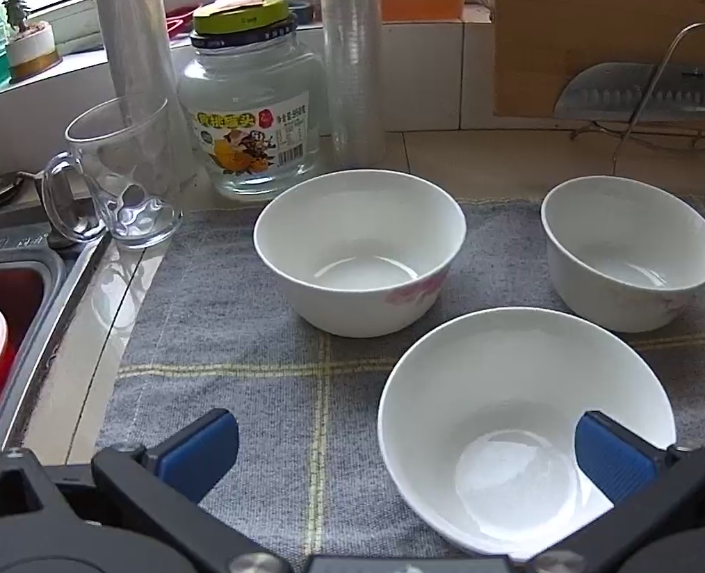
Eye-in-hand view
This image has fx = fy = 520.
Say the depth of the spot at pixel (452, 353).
8.1 in.
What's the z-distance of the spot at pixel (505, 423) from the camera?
8.6 in.
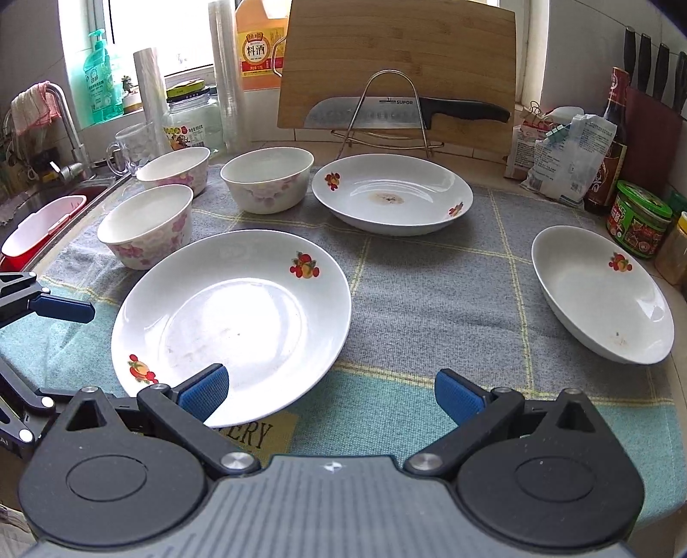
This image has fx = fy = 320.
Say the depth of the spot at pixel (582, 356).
7.8 in.
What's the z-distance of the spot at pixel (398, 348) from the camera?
8.6 in.
